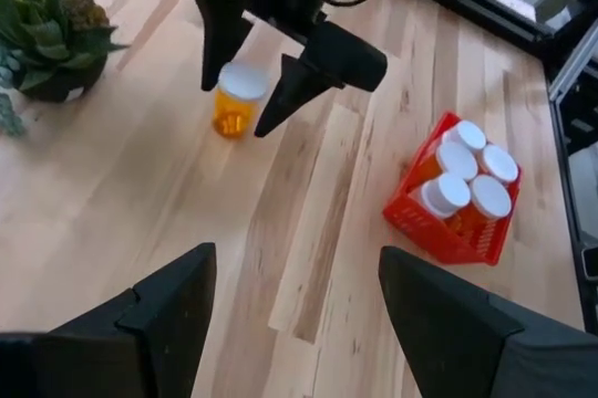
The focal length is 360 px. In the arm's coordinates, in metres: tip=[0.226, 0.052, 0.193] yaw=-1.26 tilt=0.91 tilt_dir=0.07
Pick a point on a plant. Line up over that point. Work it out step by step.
Plant: at (35, 50)
Spot straight below the gripper: (211, 352)
Gap right in the image: about -0.153 m
Gap up in the image: about 0.185 m
Image right, in the arm's axes = (cos(yaw), sin(yaw)) = (cos(-1.26), sin(-1.26)) = (0.306, -0.952)
Image up, in the arm's axes = (-sin(yaw), cos(yaw)) = (0.952, 0.306)
Move = gap right * image right + gap up * image up = -0.153 * (0.306, -0.952) + 0.185 * (0.952, 0.306) = (0.129, 0.202) m
Target = tip + move = (0.226, 0.052) + (0.129, 0.202) = (0.355, 0.254) m
Distance to move = sqrt(0.129^2 + 0.202^2) = 0.240 m
Lined up before the move (within 0.02 m)? 0.240 >= 0.02, so no
